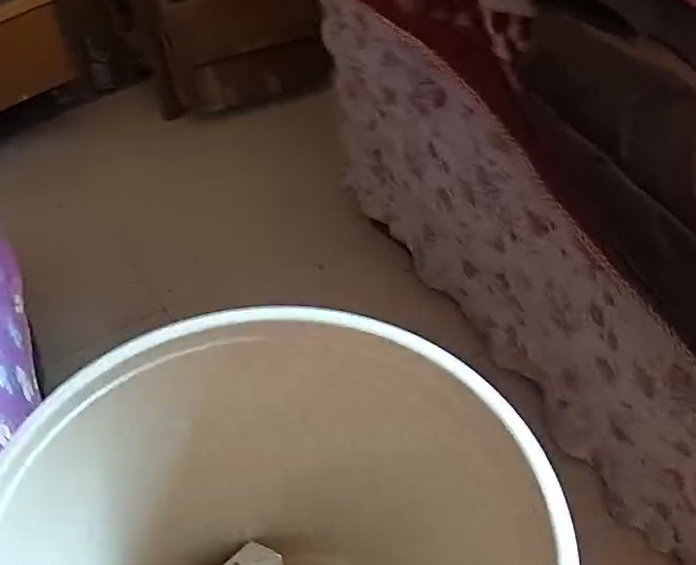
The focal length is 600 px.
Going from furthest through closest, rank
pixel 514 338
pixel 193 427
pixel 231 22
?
pixel 231 22 > pixel 514 338 > pixel 193 427

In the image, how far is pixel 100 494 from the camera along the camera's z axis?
0.290m

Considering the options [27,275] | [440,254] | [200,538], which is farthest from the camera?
[27,275]

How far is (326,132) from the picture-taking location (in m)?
1.218

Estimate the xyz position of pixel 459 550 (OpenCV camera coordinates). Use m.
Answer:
(0.065, 0.141, 0.297)

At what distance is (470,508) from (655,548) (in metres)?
0.389

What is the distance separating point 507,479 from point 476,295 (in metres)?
0.479

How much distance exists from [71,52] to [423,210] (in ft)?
3.336

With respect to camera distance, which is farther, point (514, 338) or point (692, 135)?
point (514, 338)

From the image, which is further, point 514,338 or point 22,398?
point 514,338

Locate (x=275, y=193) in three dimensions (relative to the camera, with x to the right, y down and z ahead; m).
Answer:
(-0.125, -0.161, 1.061)

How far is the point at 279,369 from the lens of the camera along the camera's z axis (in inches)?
11.95

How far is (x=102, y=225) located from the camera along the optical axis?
3.408 ft

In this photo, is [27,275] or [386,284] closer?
[386,284]

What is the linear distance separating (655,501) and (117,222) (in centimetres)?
95.5

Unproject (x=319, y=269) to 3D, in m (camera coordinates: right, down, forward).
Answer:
(-0.042, -0.019, 0.890)

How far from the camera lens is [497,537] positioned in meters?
0.254

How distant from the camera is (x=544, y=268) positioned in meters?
0.538

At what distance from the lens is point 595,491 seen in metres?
0.588

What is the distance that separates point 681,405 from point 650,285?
0.114 meters

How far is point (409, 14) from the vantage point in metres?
0.518

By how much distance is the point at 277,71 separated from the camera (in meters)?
1.324

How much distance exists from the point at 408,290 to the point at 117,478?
0.587 m
